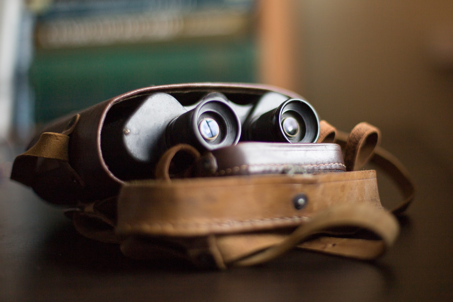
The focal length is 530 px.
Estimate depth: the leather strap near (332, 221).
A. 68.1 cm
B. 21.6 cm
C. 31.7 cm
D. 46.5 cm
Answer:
C
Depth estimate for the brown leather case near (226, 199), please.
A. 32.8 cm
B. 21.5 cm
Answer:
A
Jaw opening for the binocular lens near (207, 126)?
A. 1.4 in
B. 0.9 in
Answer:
A
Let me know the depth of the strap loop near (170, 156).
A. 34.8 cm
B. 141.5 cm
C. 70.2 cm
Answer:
A
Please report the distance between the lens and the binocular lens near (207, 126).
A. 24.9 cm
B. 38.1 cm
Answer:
B
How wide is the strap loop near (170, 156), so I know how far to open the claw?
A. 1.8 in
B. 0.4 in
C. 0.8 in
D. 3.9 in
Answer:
C
